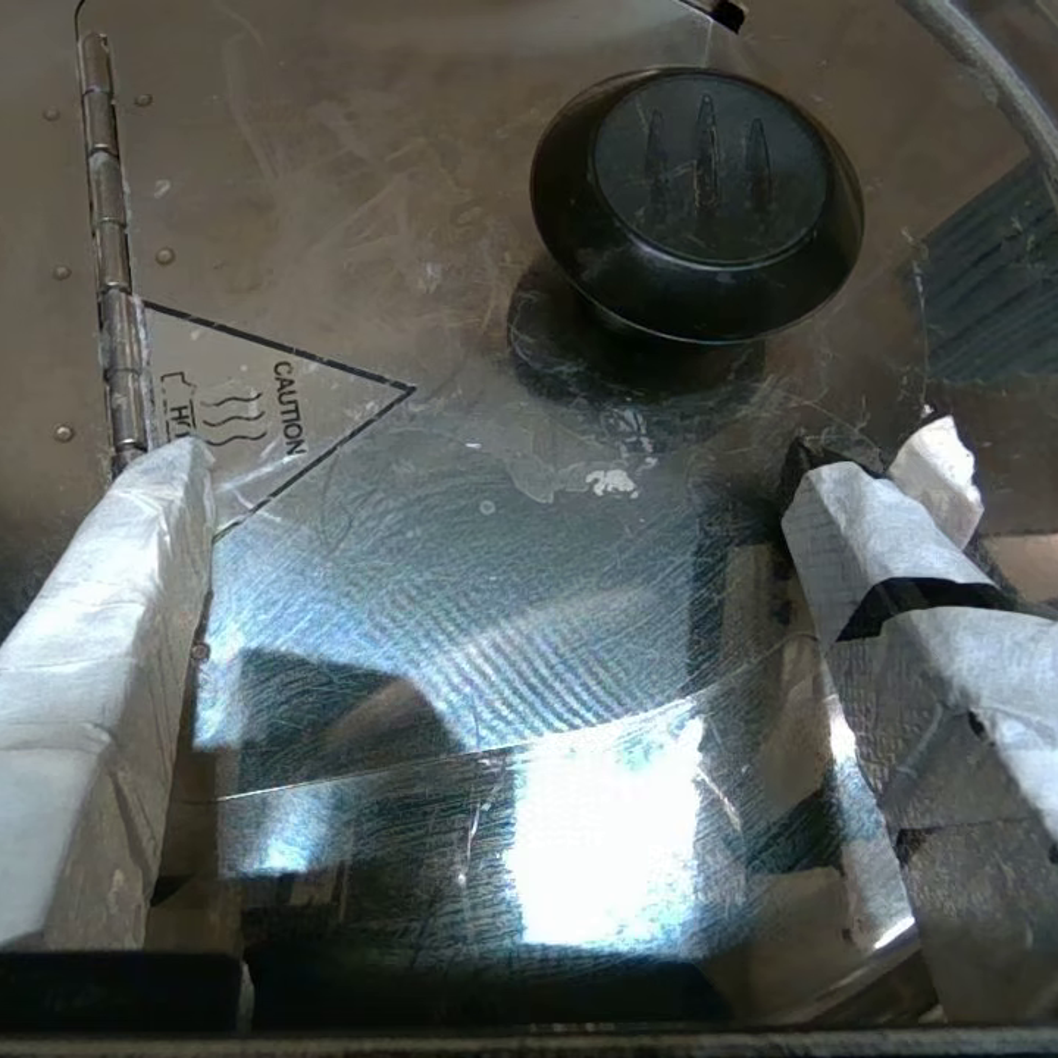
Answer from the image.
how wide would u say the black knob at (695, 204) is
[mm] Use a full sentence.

The estimated width of the black knob at (695, 204) is 31mm.

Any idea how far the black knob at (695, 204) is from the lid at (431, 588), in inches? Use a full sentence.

The distance from the black knob at (695, 204) to the lid at (431, 588) is 1.7in.

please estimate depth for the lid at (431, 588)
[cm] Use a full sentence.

The lid at (431, 588) appears at a camera distance of 9.5cm.

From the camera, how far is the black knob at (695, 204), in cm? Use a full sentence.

Measured from the camera, the black knob at (695, 204) is 8.5cm away.

